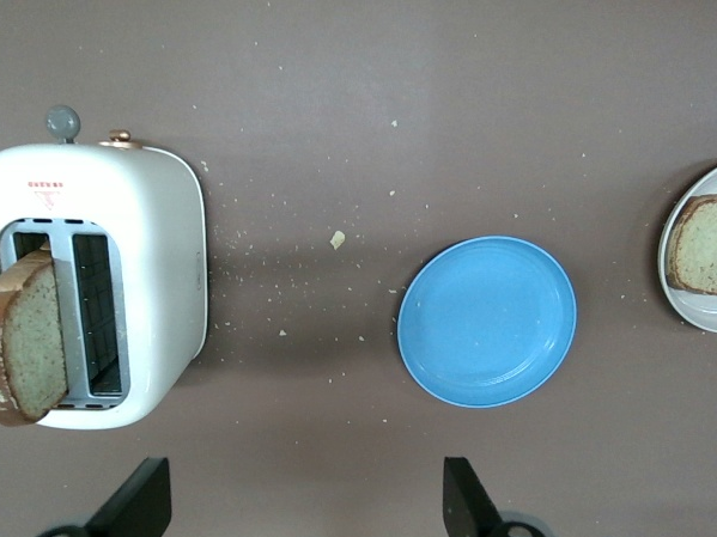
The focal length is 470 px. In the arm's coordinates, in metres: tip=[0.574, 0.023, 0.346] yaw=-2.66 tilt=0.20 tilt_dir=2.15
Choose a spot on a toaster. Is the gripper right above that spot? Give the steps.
Toaster: at (114, 203)
Spot straight below the gripper: (321, 257)
Offset right in the image ≈ -0.141 m
Offset up in the image ≈ 0.078 m
Image right, in the arm's axes = (cos(yaw), sin(yaw)) = (cos(-2.66), sin(-2.66)) = (-0.886, -0.463)
Image up, in the arm's axes = (-sin(yaw), cos(yaw)) = (0.463, -0.886)
Move = offset right · image right + offset up · image up = -0.141 · (-0.886, -0.463) + 0.078 · (0.463, -0.886) = (0.161, -0.004) m
Target = tip + move = (0.574, 0.023) + (0.161, -0.004) = (0.735, 0.019) m
Distance to move = √(0.161² + (-0.004)²) = 0.161 m
Lined up (within 0.02 m)? 0.161 ≥ 0.02, so no
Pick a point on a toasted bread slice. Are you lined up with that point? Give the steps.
Toasted bread slice: at (13, 322)
Spot straight below the gripper: (321, 257)
Offset right in the image ≈ -0.192 m
Offset up in the image ≈ 0.011 m, after correcting for the viewing angle (in raw pixels, the point is below the landing spot)
Image right, in the arm's axes = (cos(yaw), sin(yaw)) = (cos(-2.66), sin(-2.66)) = (-0.886, -0.463)
Image up, in the arm's axes = (-sin(yaw), cos(yaw)) = (0.463, -0.886)
Move = offset right · image right + offset up · image up = -0.192 · (-0.886, -0.463) + 0.011 · (0.463, -0.886) = (0.175, 0.079) m
Target = tip + move = (0.574, 0.023) + (0.175, 0.079) = (0.749, 0.102) m
Distance to move = √(0.175² + 0.079²) = 0.192 m
Lined up (within 0.02 m)? 0.192 ≥ 0.02, so no
